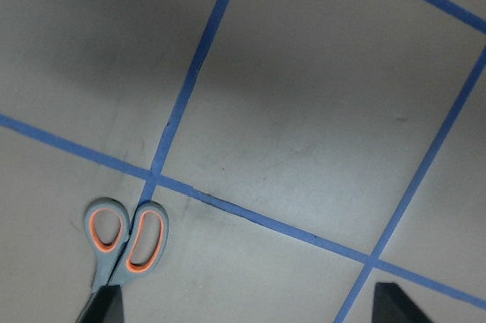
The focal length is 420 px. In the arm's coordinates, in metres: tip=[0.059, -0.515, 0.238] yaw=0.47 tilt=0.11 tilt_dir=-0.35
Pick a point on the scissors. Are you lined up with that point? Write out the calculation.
Scissors: at (116, 268)
Where the gripper would land: (216, 156)
Gap right in the image ~ -0.104 m
Gap up in the image ~ -0.112 m
Image right, in the arm's axes = (cos(yaw), sin(yaw)) = (cos(0.47), sin(0.47)) = (0.892, 0.453)
Image up, in the arm's axes = (-sin(yaw), cos(yaw)) = (-0.453, 0.892)
Move = gap right * image right + gap up * image up = -0.104 * (0.892, 0.453) + (-0.112) * (-0.453, 0.892) = (-0.042, -0.147) m
Goal = tip + move = (0.059, -0.515) + (-0.042, -0.147) = (0.017, -0.662) m
Distance to move = sqrt((-0.042)**2 + (-0.147)**2) = 0.153 m
Lined up (within 0.02 m)? 0.153 >= 0.02, so no
